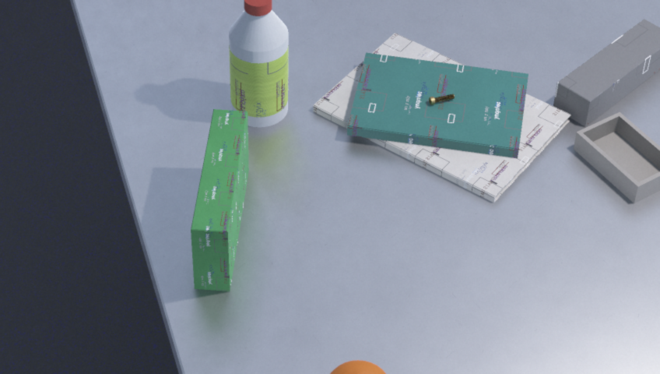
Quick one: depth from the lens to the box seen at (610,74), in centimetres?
The camera is 168 centimetres from the box seen at (610,74).
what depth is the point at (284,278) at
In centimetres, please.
150 centimetres from the camera.
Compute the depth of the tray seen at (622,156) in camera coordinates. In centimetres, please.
I'd say 164 centimetres.
